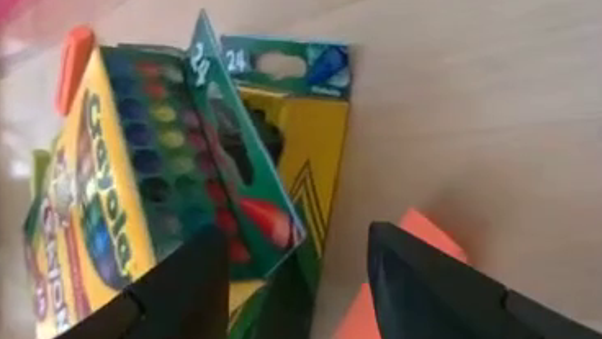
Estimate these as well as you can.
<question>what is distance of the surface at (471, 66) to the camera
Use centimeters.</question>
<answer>The surface at (471, 66) is at a depth of 14.5 cm.</answer>
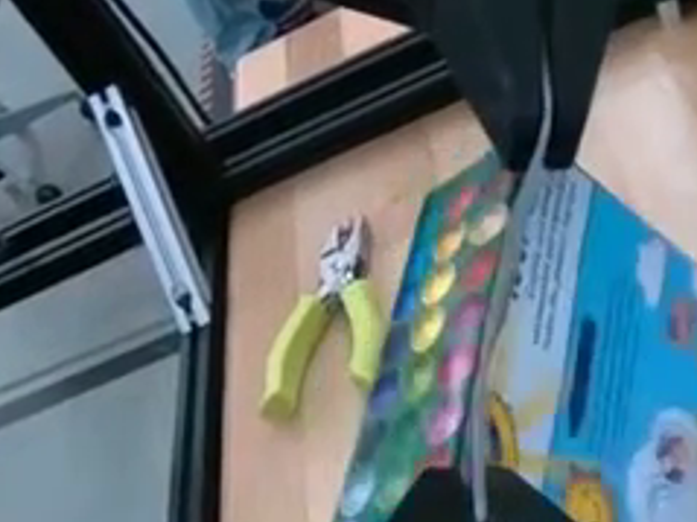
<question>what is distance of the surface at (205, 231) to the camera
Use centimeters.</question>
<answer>The surface at (205, 231) is at a depth of 60.9 cm.</answer>
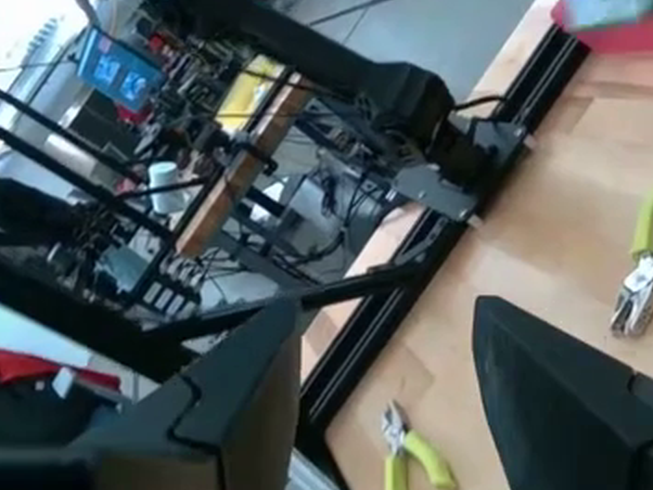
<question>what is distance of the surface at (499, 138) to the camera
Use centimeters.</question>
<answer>The surface at (499, 138) is at a depth of 67.3 cm.</answer>
